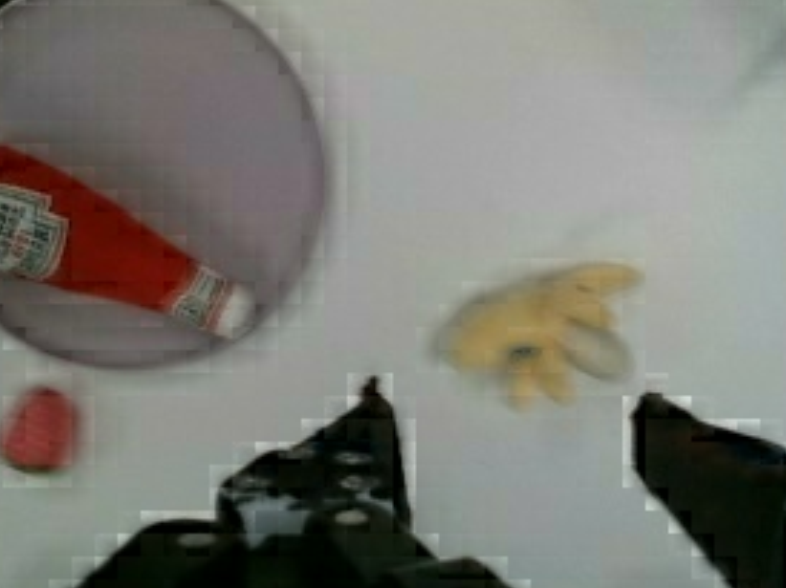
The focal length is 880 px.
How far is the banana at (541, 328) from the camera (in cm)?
56.2
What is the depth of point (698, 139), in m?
0.580
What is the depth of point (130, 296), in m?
0.536
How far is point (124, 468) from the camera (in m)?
0.560
